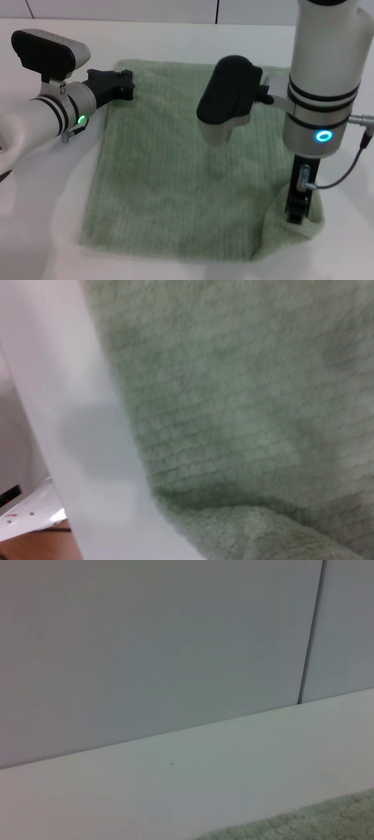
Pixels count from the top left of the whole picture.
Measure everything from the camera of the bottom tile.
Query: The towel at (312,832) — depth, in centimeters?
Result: 22.2cm
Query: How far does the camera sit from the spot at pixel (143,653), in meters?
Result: 0.281m
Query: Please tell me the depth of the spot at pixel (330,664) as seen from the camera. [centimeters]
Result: 35.7cm
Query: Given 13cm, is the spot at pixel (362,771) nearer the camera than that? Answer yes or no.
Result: no
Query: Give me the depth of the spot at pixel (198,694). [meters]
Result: 0.319m
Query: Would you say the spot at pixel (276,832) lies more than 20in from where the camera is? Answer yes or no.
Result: no
